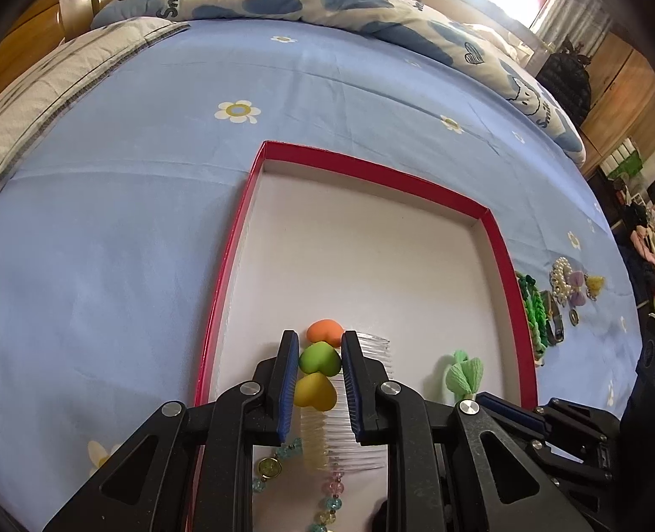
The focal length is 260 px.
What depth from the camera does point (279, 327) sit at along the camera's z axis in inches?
5.39

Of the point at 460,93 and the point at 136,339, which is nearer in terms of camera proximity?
the point at 136,339

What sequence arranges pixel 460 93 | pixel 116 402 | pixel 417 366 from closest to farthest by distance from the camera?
pixel 116 402, pixel 417 366, pixel 460 93

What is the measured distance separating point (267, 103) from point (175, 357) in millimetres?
254

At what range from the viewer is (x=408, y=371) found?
144 millimetres

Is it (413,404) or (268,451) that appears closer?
(413,404)

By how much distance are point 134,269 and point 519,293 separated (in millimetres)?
276

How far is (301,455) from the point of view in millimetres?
104

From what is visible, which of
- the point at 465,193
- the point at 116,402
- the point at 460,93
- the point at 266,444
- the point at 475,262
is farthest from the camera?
the point at 460,93

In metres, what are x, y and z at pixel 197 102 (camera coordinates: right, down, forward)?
(-0.136, -0.176, 0.214)

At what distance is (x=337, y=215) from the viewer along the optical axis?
18.6 centimetres

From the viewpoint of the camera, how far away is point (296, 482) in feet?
0.314

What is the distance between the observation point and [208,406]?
0.235ft

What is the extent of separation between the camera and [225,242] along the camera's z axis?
0.498ft

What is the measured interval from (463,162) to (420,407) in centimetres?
32.4

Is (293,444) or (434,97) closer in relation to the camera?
(293,444)

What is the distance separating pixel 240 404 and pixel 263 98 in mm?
288

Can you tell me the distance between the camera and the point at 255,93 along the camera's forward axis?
24.2 cm

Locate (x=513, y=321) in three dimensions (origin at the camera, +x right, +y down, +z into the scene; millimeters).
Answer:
(151, 43, 169)

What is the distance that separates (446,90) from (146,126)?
56.6 cm

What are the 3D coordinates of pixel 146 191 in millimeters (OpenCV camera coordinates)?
(-131, -56, 152)

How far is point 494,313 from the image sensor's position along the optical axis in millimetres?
186

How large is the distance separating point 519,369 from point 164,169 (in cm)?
31.5
